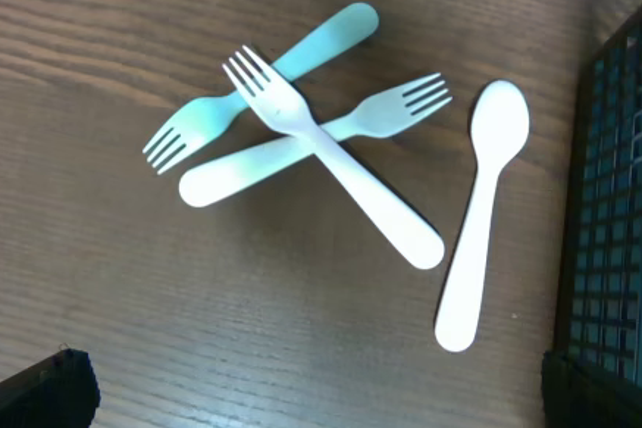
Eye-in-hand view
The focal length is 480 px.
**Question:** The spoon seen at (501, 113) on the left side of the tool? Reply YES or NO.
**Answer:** NO.

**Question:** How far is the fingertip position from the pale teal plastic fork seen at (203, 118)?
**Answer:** Around 20.1 centimetres.

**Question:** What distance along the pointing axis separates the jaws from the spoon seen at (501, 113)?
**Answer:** Around 20.6 centimetres.

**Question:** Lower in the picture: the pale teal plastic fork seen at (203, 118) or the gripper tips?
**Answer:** The gripper tips.

